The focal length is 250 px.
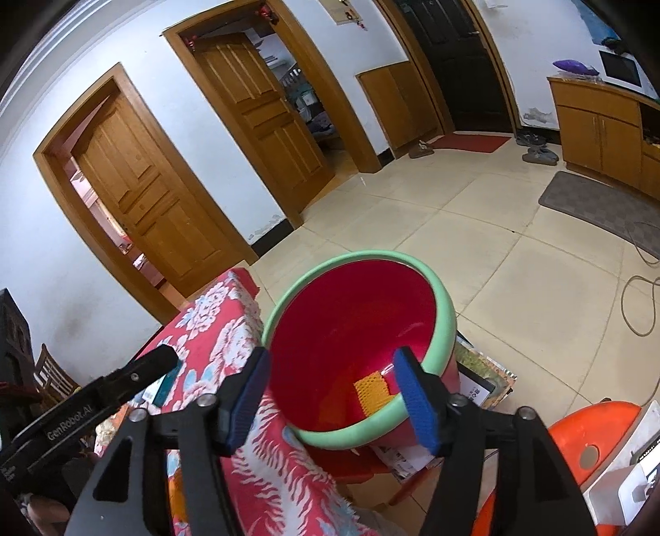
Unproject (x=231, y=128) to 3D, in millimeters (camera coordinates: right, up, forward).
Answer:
(-695, 1099, 1413)

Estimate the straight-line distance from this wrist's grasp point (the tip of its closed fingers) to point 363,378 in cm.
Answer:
35.8

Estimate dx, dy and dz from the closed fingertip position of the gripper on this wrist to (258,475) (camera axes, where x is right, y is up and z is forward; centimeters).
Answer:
(-6.1, -12.0, 3.1)

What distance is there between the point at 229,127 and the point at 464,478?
1928 mm

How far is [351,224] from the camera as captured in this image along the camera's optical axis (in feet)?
5.203

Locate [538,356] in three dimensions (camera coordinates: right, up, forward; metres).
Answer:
(0.596, -0.201, 0.526)

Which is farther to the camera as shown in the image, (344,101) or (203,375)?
(344,101)

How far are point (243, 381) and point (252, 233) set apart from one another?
6.127 ft

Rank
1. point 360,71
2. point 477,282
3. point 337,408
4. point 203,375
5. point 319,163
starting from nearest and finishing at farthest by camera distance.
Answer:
1. point 203,375
2. point 337,408
3. point 477,282
4. point 360,71
5. point 319,163

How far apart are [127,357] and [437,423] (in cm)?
245.6

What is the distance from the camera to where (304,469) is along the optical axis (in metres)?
0.157

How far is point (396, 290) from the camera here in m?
0.336

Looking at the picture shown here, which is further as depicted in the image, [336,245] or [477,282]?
[336,245]

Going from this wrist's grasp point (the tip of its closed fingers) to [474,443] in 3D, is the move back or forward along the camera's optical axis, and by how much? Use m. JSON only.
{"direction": "back", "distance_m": 0.076}

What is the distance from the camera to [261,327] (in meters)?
0.383

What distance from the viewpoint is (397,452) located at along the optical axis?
0.344 metres

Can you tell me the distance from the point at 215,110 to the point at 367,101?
125.6 centimetres

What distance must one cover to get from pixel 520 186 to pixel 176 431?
1.592 m

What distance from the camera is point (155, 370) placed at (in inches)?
4.98

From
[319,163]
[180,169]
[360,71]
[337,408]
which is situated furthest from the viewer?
[319,163]

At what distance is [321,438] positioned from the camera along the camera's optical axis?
187mm

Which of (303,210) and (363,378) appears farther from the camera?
(303,210)

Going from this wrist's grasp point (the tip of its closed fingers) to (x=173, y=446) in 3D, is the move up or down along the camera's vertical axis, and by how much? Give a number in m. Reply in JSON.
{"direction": "down", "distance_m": 0.017}

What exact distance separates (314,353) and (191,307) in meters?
0.287

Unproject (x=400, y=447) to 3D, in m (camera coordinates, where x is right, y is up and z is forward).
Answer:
(0.115, -0.264, 0.345)

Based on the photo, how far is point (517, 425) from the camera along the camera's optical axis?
0.190 ft

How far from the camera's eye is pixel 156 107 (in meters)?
1.073
